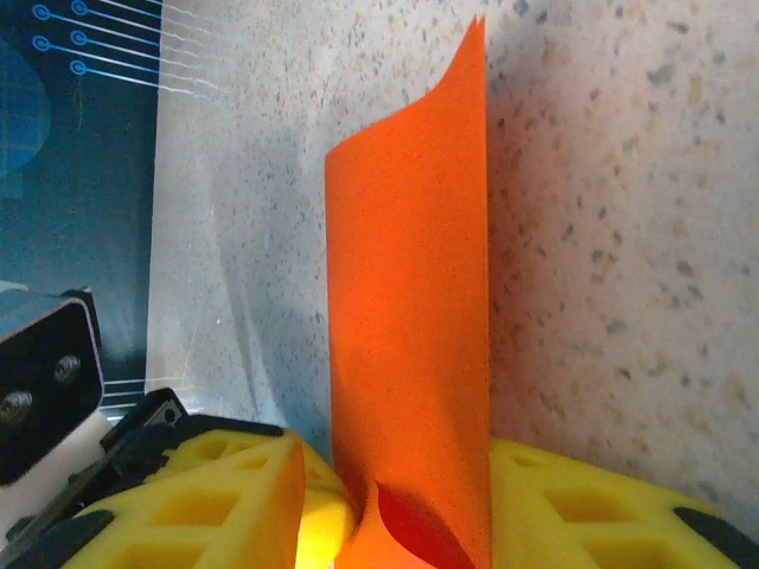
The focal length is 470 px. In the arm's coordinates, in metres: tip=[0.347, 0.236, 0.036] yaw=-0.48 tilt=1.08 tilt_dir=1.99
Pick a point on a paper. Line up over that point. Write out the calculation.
Paper: pixel (409, 296)
Where the gripper would land: (462, 448)
Offset right in the picture ≈ -0.020 m
Offset up in the picture ≈ 0.036 m
Picture right, in the arm's axes = (cos(yaw), sin(yaw)) = (cos(-0.48), sin(-0.48)) = (0.887, -0.462)
Picture up, in the arm's axes = (-sin(yaw), cos(yaw)) = (0.462, 0.887)
Move = offset right × picture right + offset up × picture up = -0.020 × (0.887, -0.462) + 0.036 × (0.462, 0.887) = (-0.001, 0.041) m
Goal = tip + move = (0.347, 0.236) + (-0.001, 0.041) = (0.346, 0.277) m
Length of the move = √((-0.001)² + 0.041²) = 0.041 m
Lined up already (within 0.02 m)? 0.041 ≥ 0.02, so no
